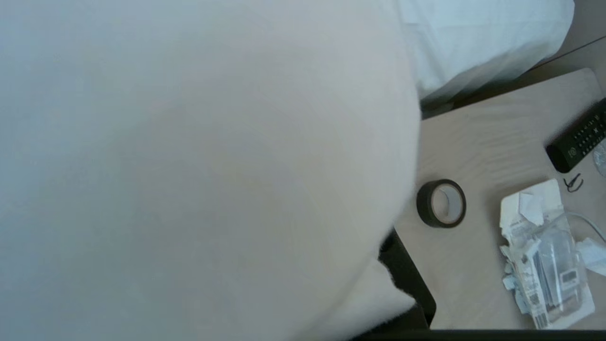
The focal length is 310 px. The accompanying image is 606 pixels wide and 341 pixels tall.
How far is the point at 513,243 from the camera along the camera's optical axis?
397mm

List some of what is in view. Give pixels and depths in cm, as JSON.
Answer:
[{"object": "bench", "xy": [477, 142], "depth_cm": 41.4}, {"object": "torn plastic packet", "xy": [545, 256], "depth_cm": 40.2}, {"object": "remote control", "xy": [578, 142], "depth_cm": 47.2}]

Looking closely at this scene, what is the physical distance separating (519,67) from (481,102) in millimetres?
87

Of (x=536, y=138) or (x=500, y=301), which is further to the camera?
(x=536, y=138)

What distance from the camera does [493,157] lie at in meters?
0.421

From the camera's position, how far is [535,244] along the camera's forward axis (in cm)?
39.6

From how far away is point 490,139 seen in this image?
425 millimetres

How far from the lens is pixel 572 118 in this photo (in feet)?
1.646

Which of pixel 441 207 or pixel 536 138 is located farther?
pixel 536 138

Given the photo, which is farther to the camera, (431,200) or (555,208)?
(555,208)

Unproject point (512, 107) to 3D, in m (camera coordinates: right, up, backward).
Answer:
(0.309, 0.096, -0.452)

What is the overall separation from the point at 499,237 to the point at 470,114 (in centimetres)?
16.8

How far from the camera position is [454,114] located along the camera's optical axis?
40.6 cm

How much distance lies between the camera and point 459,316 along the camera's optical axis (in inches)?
14.18

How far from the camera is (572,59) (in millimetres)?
521

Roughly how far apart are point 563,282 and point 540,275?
3.9 cm

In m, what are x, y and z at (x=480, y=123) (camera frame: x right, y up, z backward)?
(0.244, 0.067, -0.422)

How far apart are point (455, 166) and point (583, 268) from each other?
0.242m
